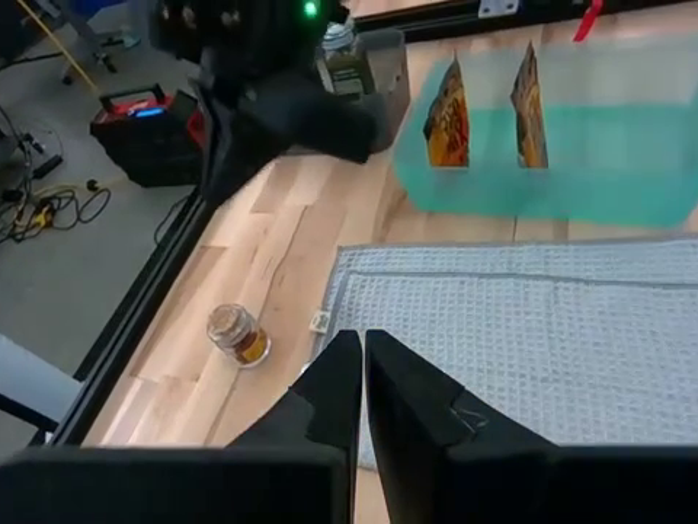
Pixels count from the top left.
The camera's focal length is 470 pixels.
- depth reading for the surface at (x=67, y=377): 1428 mm
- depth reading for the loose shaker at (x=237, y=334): 401 mm
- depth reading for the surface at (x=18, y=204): 2588 mm
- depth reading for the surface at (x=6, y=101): 3731 mm
